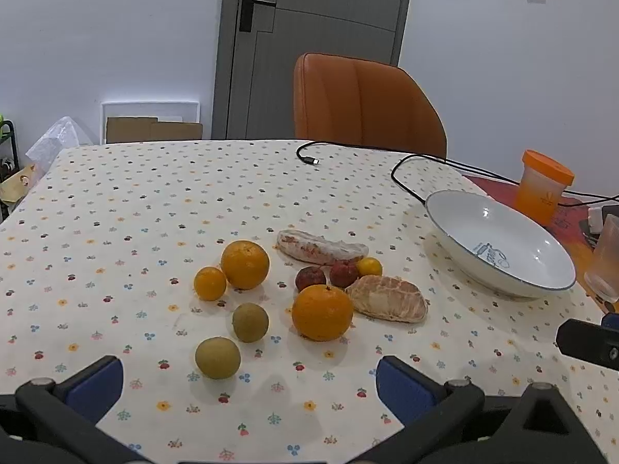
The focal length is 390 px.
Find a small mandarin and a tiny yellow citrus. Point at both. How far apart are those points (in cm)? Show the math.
Small mandarin: pixel (210, 283), depth ≈ 29.2 cm
Tiny yellow citrus: pixel (370, 267), depth ≈ 32.9 cm
Difference across the image ≈ 13.6 cm
Depth difference = 32.9 − 29.2 = 3.7 cm
Total distance = √(difference across the image² + depth difference²) = √(13.6² + 3.7²) = 14.1 cm
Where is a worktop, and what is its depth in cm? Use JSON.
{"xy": [90, 243], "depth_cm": 34.8}
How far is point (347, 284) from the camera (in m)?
0.33
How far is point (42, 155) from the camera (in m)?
1.45
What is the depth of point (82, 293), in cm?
29.0
